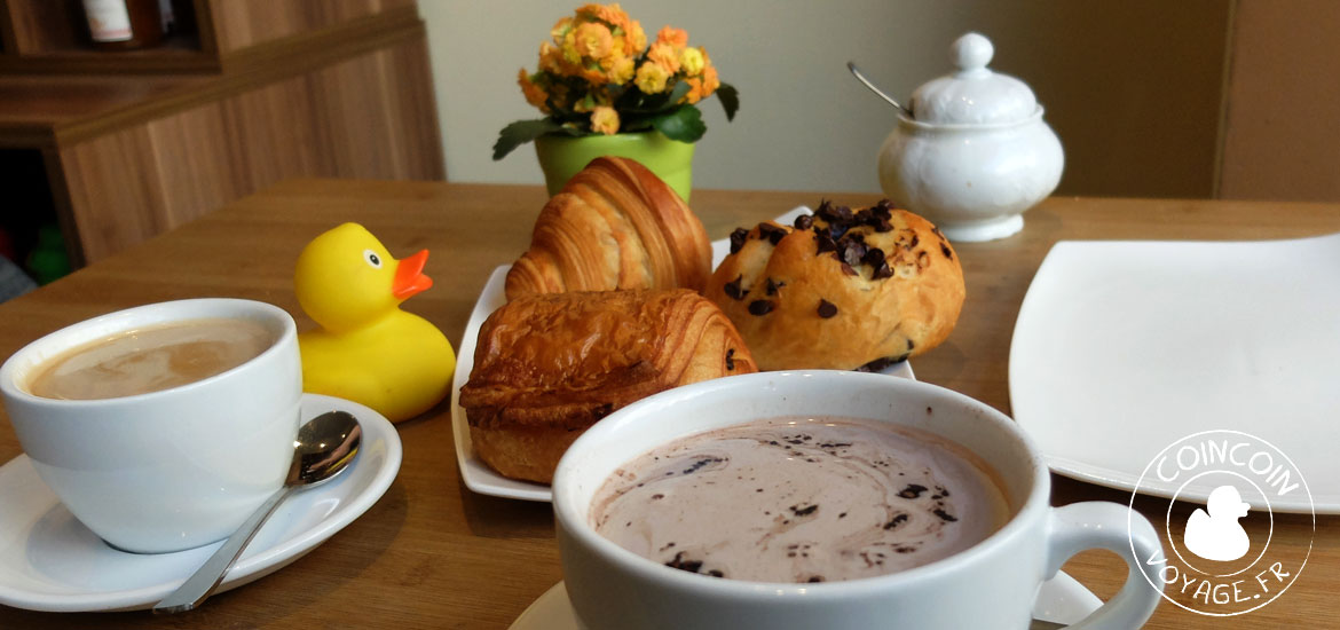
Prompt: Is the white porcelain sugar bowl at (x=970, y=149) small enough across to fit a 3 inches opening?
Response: no

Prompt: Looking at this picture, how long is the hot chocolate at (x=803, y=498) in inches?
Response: about 4.3 inches

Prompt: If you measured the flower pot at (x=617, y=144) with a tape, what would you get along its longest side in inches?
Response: about 3.4 inches

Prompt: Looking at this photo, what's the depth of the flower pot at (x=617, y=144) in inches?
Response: about 30.4 inches

